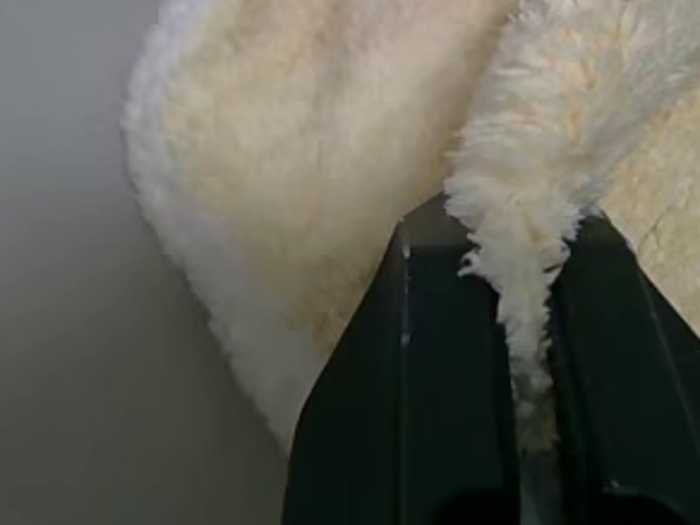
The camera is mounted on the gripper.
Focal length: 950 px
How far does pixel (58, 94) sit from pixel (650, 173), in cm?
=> 8.1
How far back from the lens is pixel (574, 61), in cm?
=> 8.1
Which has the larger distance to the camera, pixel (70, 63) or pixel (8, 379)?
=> pixel (70, 63)
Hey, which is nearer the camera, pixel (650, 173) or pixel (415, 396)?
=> pixel (415, 396)
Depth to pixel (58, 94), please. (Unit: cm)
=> 13.3
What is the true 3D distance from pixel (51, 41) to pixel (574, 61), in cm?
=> 8.7
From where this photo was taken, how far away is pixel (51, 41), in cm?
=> 13.8
